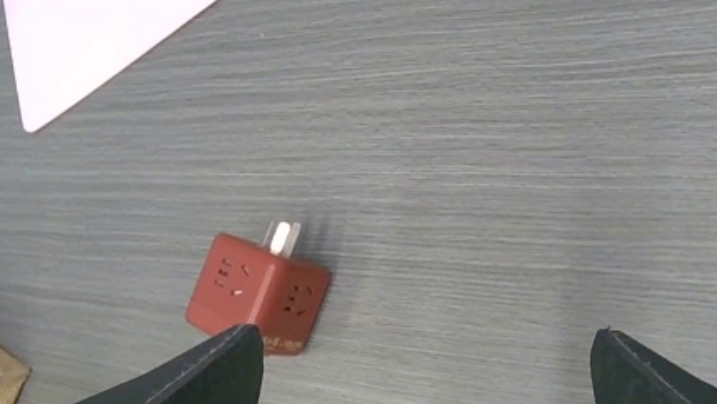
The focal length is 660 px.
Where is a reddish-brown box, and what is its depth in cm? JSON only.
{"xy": [255, 291], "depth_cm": 36.4}
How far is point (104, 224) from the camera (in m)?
0.504
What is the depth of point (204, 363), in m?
0.113
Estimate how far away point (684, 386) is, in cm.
10.4
